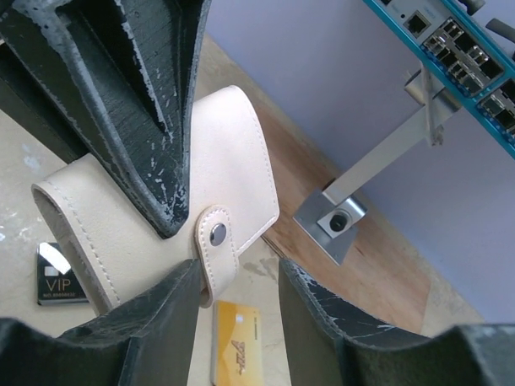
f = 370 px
I need the beige card holder at pixel (121,258) at the orange-yellow card. Do I move it left or right in the picture? right
Does a forward move of 4 in take the gripper's fingertips past the orange-yellow card? yes
If someone dragged the orange-yellow card to the beige card holder at pixel (121,258), would that drag bring the object closer to the camera or farther from it? closer
To get the orange-yellow card onto the beige card holder at pixel (121,258), is the required image direction down or up? up
